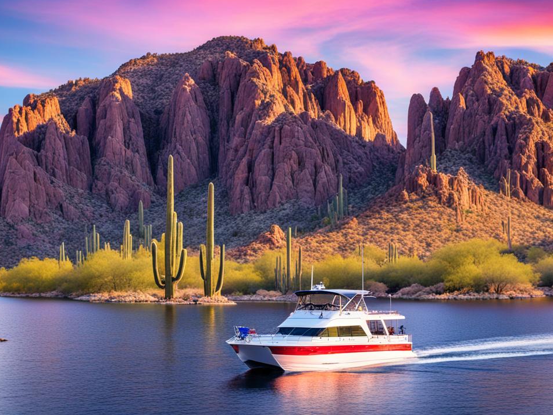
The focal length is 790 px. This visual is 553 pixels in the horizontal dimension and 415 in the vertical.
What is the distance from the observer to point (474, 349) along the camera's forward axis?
190 ft

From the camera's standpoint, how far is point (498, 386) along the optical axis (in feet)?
143

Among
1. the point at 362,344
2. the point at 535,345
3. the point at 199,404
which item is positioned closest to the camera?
the point at 199,404

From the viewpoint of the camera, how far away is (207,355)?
5537cm

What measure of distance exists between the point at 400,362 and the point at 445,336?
15.1 meters

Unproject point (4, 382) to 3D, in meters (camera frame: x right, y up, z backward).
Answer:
(-15.36, -9.89, -45.33)

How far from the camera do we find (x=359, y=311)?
160ft

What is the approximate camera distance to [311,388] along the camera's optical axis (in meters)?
42.6

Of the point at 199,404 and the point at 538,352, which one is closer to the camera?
the point at 199,404

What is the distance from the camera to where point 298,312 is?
48364 millimetres

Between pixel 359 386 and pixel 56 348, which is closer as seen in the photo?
pixel 359 386

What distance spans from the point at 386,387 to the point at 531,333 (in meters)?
29.0

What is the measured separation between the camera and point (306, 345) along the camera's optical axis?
4559cm

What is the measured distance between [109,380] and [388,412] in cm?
1754

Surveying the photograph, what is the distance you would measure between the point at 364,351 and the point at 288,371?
17.2 ft

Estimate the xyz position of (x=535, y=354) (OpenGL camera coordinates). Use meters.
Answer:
(18.53, -10.52, -55.69)

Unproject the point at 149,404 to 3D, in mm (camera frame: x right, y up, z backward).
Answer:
(-6350, -9864, -39926)

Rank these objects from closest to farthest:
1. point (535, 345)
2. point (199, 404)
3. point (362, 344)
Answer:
point (199, 404), point (362, 344), point (535, 345)

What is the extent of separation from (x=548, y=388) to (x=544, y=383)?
1485mm

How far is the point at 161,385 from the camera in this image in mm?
44748

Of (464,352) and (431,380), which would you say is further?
(464,352)

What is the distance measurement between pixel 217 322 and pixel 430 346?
24.7m

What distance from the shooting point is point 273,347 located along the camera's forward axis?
4523cm
